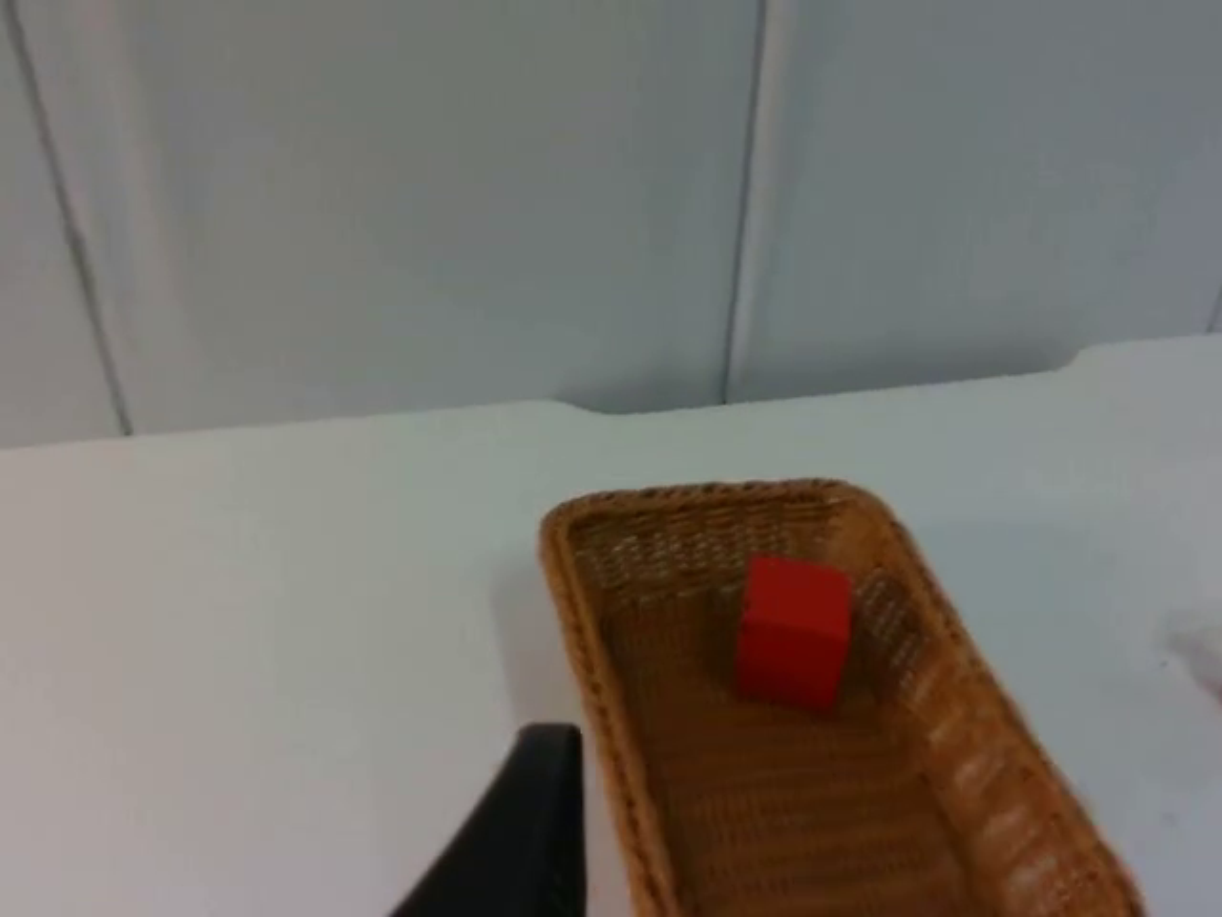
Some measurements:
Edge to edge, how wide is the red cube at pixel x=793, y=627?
Approx. 2.0 inches.
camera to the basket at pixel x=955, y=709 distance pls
Approx. 21.1 inches.
